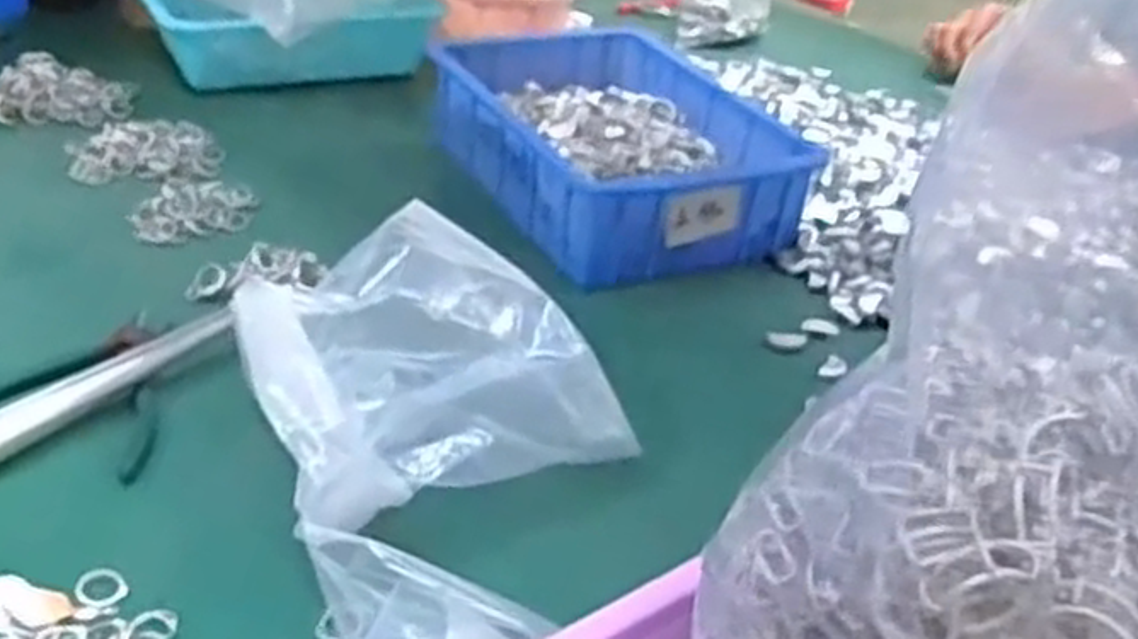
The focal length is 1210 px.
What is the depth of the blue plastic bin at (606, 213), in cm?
96.2
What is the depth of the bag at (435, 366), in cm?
63.8
